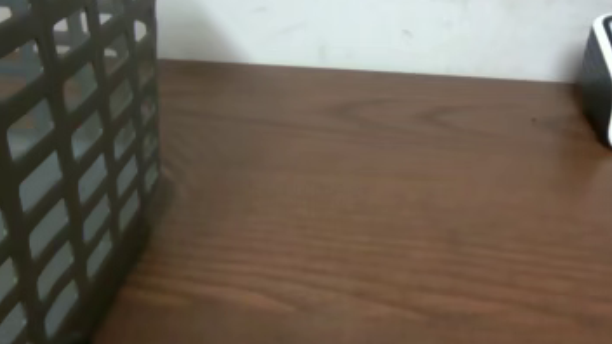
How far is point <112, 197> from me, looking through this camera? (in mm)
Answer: around 315 millimetres
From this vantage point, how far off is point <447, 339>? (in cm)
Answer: around 30.2 centimetres
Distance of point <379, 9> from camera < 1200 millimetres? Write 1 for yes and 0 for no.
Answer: 1
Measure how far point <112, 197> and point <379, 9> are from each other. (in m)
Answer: around 0.357 metres
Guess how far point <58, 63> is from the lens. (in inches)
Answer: around 9.0 inches
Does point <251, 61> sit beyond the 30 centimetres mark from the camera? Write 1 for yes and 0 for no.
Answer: 1
